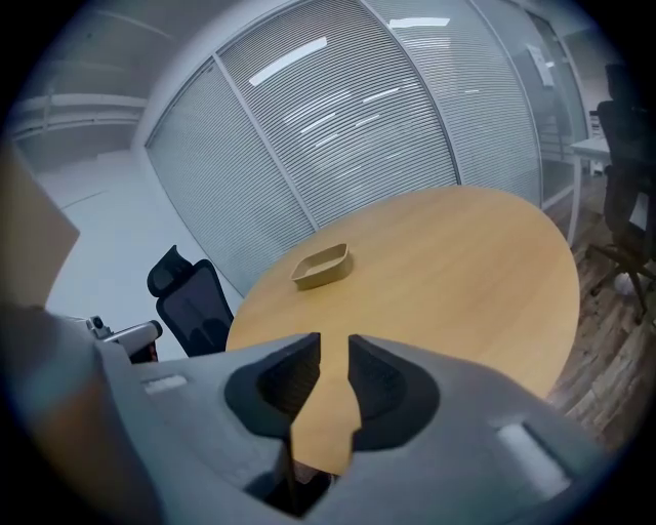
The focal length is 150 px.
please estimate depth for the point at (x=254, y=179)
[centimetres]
100.5 centimetres
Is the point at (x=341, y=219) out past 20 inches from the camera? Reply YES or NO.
YES
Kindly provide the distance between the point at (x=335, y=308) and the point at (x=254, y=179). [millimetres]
1130 millimetres
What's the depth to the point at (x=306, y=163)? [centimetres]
94.9 centimetres
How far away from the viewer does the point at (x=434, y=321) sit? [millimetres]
184 millimetres
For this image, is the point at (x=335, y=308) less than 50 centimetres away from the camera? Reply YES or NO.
YES
